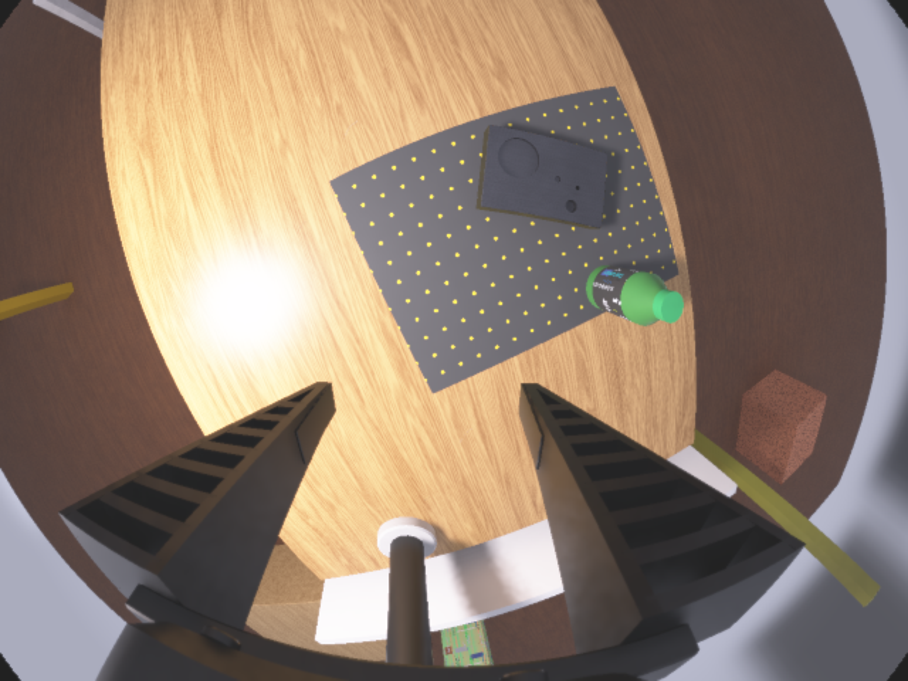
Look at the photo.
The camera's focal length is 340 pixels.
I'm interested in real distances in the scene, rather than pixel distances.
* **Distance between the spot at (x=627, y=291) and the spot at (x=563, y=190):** 4.9 in
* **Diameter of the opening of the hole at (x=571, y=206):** 0.5 in
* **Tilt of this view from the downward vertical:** 18°
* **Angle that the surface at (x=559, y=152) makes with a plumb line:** 90°
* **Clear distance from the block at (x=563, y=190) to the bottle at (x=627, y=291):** 1.9 in
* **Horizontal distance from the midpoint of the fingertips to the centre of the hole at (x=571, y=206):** 7.5 in
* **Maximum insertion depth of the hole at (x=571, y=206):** 0.3 in
